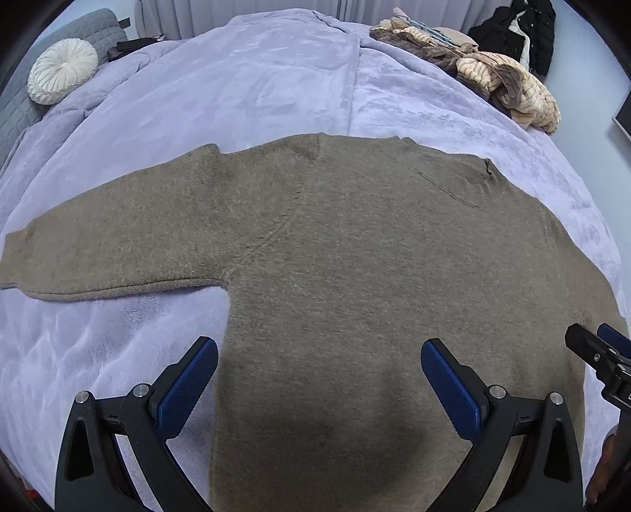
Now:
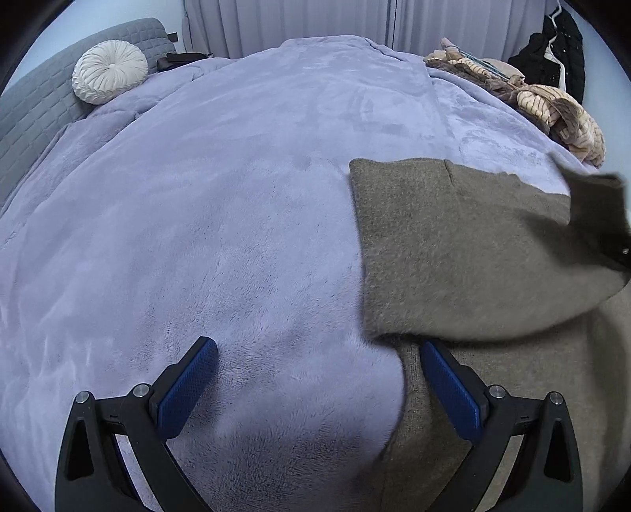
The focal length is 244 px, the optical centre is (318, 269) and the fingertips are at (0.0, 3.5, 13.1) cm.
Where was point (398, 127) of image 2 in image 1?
[290, 107]
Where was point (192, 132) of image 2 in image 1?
[120, 138]
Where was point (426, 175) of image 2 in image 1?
[294, 150]
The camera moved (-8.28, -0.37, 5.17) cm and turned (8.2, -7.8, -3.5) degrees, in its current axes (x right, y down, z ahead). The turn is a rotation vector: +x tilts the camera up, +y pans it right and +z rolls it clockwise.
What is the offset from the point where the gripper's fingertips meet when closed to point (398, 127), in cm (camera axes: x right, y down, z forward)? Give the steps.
Same point in image 1: (290, 107)
Lens distortion: too large to triangulate
Depth ~ 24.7 cm
Right of the camera ~ 9.7 cm
Down from the camera ~ -17.1 cm
From the fingertips = (right, down, depth) - fingertips = (9.7, -17.1, 24.7) - (0.0, 3.5, 13.1) = (9.7, -20.6, 11.6) cm
Would closing now pinch that exact spot? no
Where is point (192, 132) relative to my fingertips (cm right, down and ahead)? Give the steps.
Same point in image 1: (120, 138)
Lens distortion: too large to triangulate
Depth ~ 21.8 cm
Right of the camera ~ -14.3 cm
Down from the camera ~ -15.5 cm
From the fingertips = (right, down, depth) - fingertips = (-14.3, -15.5, 21.8) - (0.0, 3.5, 13.1) = (-14.3, -19.0, 8.7) cm
Would closing now pinch that exact spot? no
